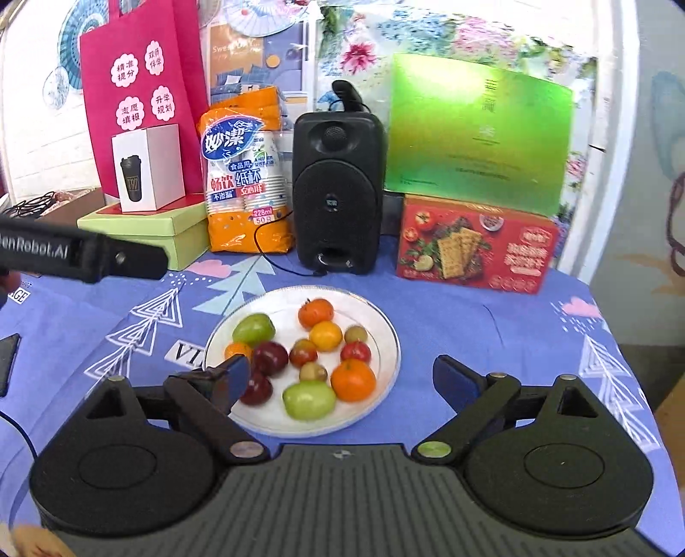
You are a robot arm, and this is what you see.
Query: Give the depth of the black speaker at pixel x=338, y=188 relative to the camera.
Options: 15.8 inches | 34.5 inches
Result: 15.8 inches
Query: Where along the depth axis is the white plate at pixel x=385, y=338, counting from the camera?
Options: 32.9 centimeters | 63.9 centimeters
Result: 32.9 centimeters
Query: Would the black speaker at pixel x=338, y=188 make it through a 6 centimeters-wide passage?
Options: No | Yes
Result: No
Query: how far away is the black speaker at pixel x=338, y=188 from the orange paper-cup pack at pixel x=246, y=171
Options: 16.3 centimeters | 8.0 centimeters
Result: 16.3 centimeters
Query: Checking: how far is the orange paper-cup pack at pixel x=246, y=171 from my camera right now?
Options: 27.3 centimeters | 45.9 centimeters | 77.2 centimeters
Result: 45.9 centimeters
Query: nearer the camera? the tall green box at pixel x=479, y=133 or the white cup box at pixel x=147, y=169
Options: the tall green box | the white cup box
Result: the tall green box
